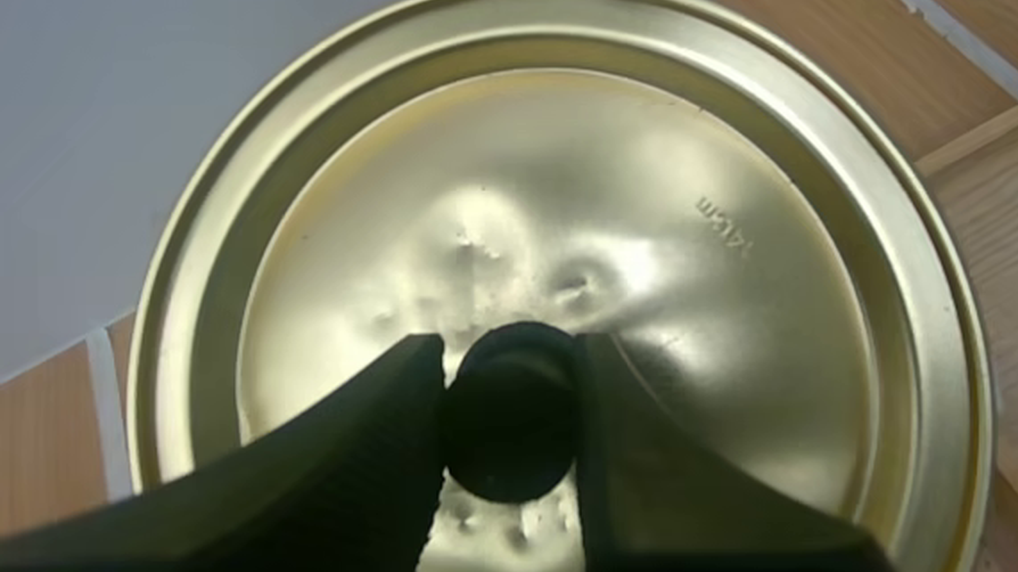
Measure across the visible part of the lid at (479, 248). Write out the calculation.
Physical size ≈ 16.6 cm
Edges: (181, 201), (978, 329)
Size in the image = √((978 - 181)² + (329 - 201)²) = 807 px
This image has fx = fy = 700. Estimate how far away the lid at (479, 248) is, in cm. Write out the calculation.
Depth = focal length · physical size / size in the image = 700 · 16.6 / 807 = 14.4 cm
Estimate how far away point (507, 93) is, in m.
0.157
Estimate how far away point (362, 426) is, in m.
0.085
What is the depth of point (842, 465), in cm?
13.9
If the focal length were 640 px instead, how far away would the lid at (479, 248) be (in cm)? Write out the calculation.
Depth = focal length · physical size / size in the image = 640 · 16.6 / 807 = 13.2 cm
